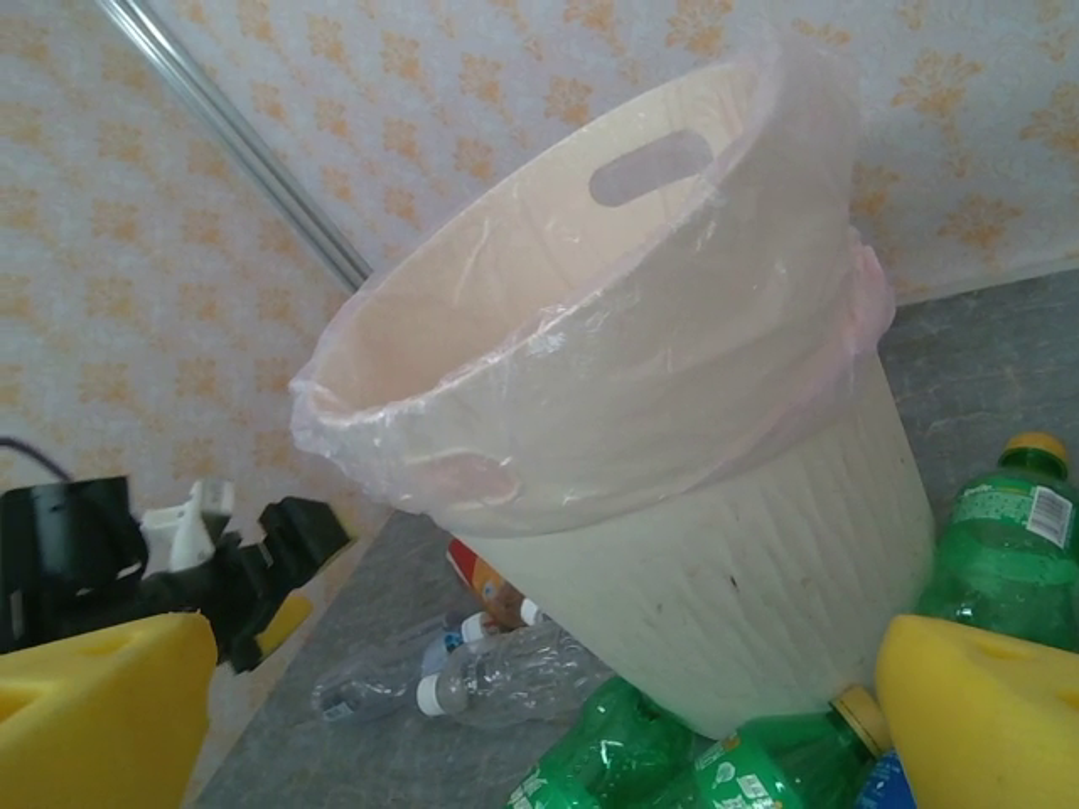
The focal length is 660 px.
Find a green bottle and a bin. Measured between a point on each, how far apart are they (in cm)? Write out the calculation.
Green bottle: pixel (1005, 565), depth ≈ 31.5 cm
Bin: pixel (616, 378), depth ≈ 20.8 cm
Difference across the image ≈ 21.7 cm
Depth difference = 31.5 − 20.8 = 10.7 cm
Total distance = √(difference across the image² + depth difference²) = √(21.7² + 10.7²) = 24.2 cm
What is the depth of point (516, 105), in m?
0.660
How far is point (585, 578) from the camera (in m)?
0.282
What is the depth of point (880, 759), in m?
0.307
